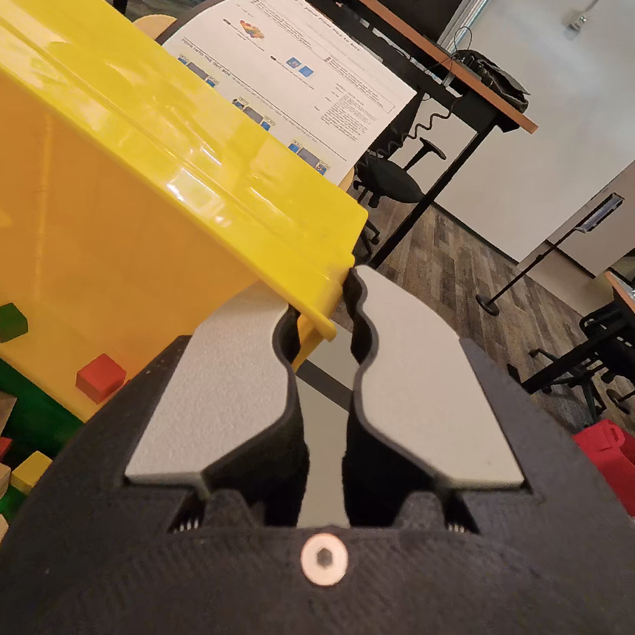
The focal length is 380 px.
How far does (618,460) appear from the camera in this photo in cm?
208.7

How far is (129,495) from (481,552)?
0.173 ft

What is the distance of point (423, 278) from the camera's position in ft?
9.693

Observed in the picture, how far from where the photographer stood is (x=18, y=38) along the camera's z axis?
0.358ft

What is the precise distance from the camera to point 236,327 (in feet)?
0.316

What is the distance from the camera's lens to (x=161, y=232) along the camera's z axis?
211mm

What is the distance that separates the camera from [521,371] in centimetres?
277.1

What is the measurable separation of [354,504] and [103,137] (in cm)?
52.7

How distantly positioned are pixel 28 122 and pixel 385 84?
53.7 cm

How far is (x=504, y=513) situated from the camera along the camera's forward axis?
60mm

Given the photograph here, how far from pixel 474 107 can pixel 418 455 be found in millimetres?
1703

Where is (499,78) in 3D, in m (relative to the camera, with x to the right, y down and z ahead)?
(0.779, -1.020, 1.554)

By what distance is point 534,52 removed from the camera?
349.2 centimetres

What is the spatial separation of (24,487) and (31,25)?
1.203 feet

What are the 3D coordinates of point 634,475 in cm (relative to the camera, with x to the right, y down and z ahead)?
(173.2, 85.5, 208.0)

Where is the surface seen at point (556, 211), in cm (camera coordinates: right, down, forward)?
(271.3, -120.4, 419.7)

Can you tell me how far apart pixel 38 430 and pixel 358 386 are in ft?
1.332

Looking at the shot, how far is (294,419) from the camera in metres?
0.076
